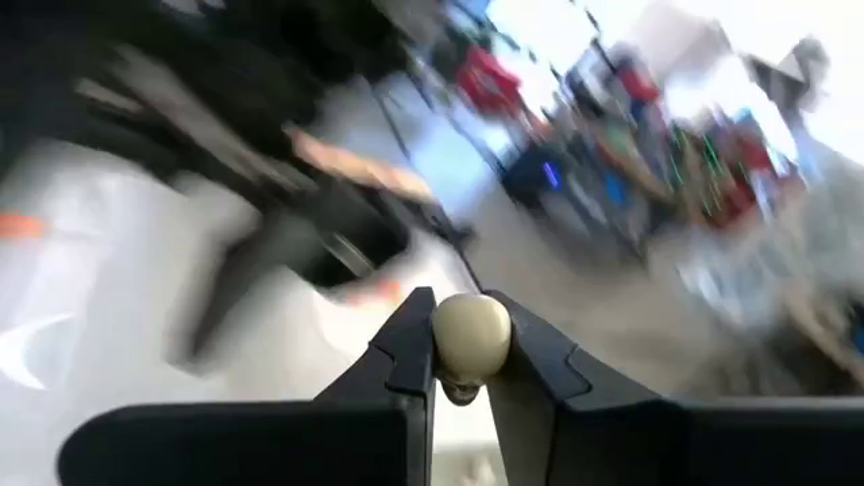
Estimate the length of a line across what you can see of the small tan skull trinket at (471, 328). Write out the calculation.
Actual size ≈ 1.9 cm
Opposite edges: (467, 294), (479, 387)
Size in the image = √((479 - 467)² + (387 - 294)²) = 94 px
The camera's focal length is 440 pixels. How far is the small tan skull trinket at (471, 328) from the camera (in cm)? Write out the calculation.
Depth = focal length · actual size / size in the image = 440 · 1.9 / 94 = 8.9 cm
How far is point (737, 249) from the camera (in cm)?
319.1
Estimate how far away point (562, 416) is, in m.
0.060
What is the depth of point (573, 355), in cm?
7.2
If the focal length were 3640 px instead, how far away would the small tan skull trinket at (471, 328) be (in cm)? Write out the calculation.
Depth = focal length · actual size / size in the image = 3640 · 1.9 / 94 = 73.6 cm
